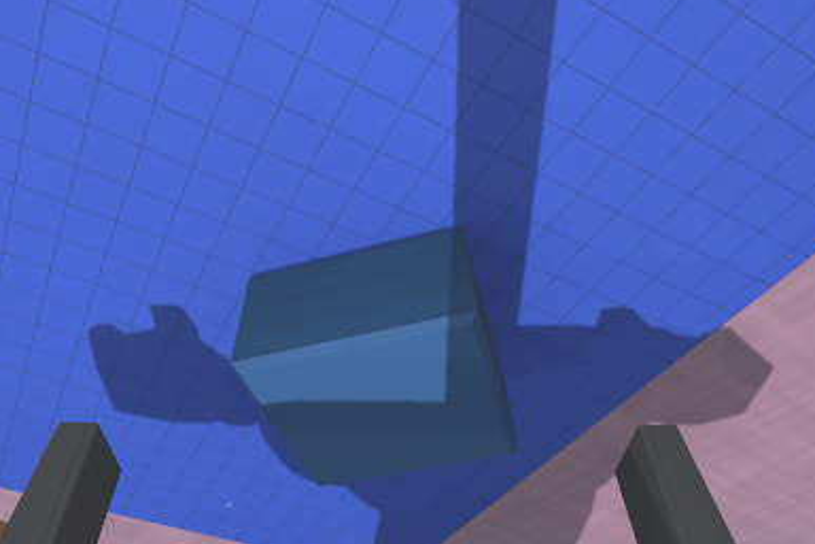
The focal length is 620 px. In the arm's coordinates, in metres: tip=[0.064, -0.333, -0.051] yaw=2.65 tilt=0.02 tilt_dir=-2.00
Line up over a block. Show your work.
Block: pixel (376, 360)
Spot straight below the gripper: (368, 398)
Gap right in the picture ≈ 0.001 m
Gap up in the picture ≈ 0.011 m
Picture right, in the arm's axes = (cos(yaw), sin(yaw)) = (cos(2.65), sin(2.65)) = (-0.882, 0.472)
Picture up, in the arm's axes = (-sin(yaw), cos(yaw)) = (-0.472, -0.882)
Move = gap right × picture right + gap up × picture up = 0.001 × (-0.882, 0.472) + 0.011 × (-0.472, -0.882) = (-0.006, -0.009) m
New position = tip + move = (0.064, -0.333) + (-0.006, -0.009) = (0.058, -0.342) m
Distance to move = √((-0.006)² + (-0.009)²) = 0.011 m
Lined up already (within 0.02 m)? 0.011 < 0.02, so yes
